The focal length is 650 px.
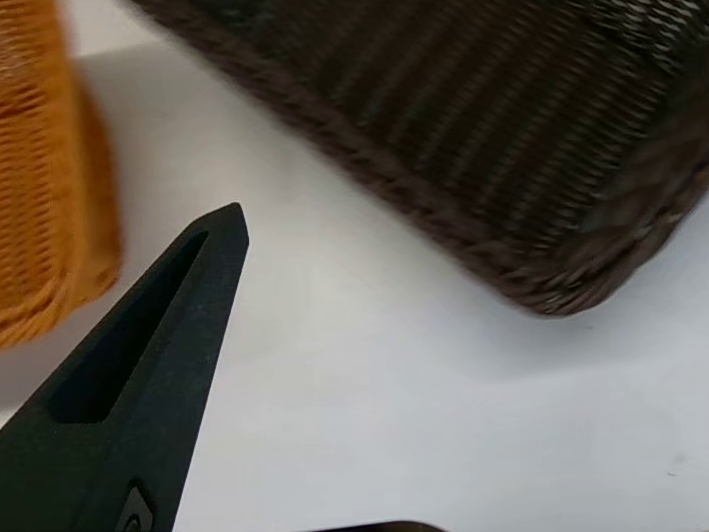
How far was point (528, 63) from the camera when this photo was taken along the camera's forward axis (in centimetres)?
33.8

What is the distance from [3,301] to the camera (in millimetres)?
388

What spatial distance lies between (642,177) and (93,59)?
0.332 metres

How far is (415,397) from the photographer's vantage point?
325 mm

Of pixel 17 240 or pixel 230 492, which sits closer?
pixel 230 492

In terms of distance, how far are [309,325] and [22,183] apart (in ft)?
0.646

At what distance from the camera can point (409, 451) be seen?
320 mm

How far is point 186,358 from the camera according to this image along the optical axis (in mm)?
98

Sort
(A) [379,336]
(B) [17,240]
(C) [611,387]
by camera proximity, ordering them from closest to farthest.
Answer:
(C) [611,387] → (A) [379,336] → (B) [17,240]

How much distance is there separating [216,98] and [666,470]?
1.031ft

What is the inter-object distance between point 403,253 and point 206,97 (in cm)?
15.4

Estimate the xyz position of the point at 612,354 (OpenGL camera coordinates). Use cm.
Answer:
(12.7, -4.4, -30.5)

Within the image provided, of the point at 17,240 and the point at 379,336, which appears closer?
the point at 379,336

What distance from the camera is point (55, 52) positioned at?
0.329m

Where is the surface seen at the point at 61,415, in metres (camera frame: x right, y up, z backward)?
(-0.035, -0.018, -0.084)

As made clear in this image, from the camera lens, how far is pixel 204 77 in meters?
0.394

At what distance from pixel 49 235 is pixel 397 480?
0.791 feet

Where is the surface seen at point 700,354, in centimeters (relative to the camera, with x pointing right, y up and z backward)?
(16.7, -4.3, -29.5)

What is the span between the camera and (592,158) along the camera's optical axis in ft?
1.046

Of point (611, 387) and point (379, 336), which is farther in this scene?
point (379, 336)

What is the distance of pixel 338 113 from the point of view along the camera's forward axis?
0.270 meters

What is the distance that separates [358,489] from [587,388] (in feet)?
0.402

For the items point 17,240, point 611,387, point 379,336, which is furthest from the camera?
point 17,240
